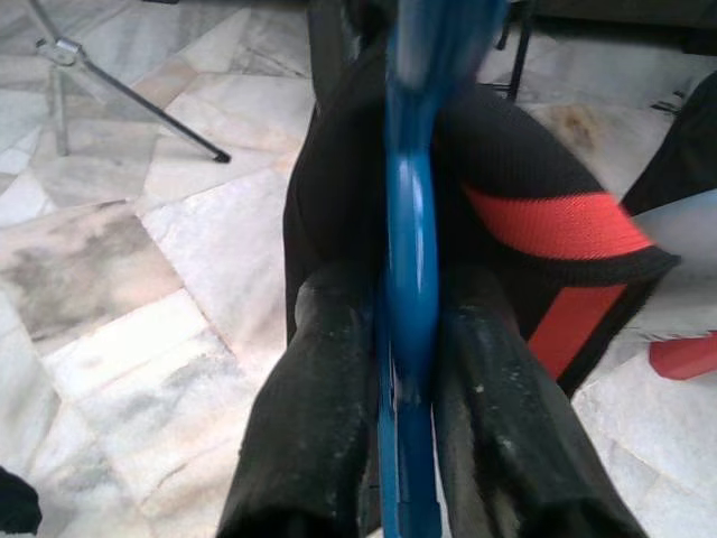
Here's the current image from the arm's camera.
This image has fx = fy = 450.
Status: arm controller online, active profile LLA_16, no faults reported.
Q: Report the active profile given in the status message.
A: The active profile is LLA_16.
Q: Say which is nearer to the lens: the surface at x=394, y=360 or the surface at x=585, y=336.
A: surface at x=394, y=360
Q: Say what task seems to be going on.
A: The gripper seems to be grasping or handling a glossy blue object.
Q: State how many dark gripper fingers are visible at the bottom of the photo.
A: There are two dark gripper fingers.
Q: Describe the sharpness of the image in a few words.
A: Slightly blurry and soft.
